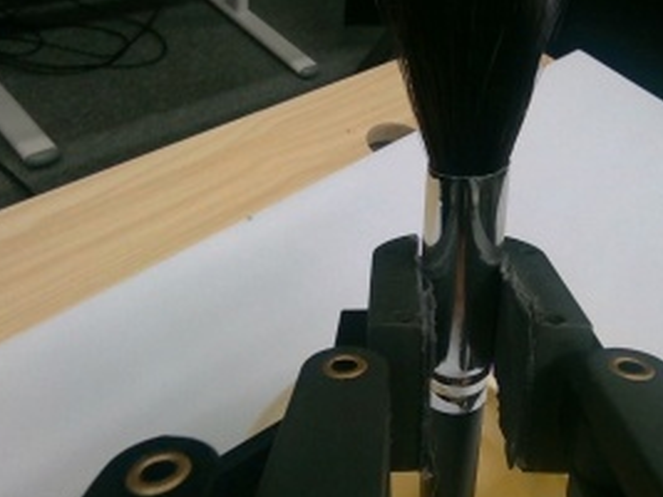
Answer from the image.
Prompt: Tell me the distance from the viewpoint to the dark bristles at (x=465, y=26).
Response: 2.7 in

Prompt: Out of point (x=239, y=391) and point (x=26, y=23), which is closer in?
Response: Point (x=239, y=391)

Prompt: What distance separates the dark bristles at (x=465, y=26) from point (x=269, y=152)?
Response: 12.9 in

